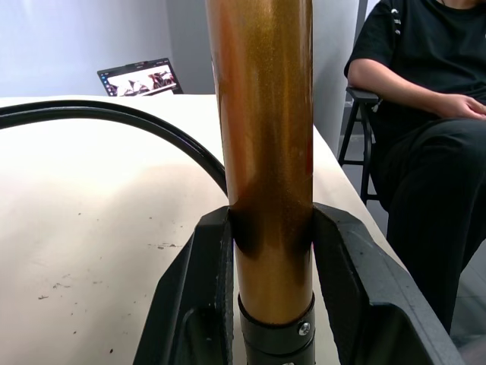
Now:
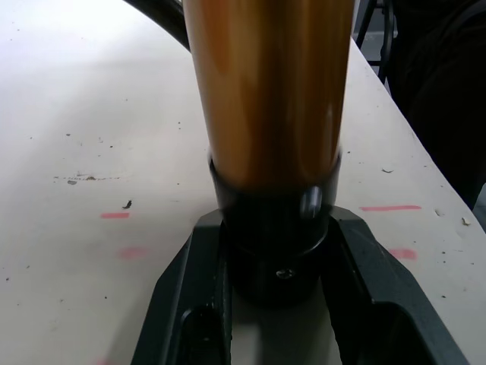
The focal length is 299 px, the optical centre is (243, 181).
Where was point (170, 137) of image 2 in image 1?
hidden
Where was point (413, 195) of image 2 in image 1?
hidden
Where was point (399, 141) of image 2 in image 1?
[369, 229]
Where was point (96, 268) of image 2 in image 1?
hidden
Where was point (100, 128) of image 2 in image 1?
[176, 213]
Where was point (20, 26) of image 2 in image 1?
[101, 138]
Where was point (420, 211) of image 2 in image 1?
hidden
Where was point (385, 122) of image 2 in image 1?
[360, 217]
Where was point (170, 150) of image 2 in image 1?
hidden
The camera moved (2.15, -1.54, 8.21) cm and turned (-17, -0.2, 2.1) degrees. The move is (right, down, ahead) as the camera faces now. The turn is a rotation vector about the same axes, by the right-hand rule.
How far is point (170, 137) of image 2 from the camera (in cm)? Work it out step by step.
Match in image 1: hidden, so can't triangulate
Depth by eye ≈ 14.6 cm
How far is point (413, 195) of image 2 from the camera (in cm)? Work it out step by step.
Match in image 1: hidden, so can't triangulate
Depth by eye ≈ 11.4 cm
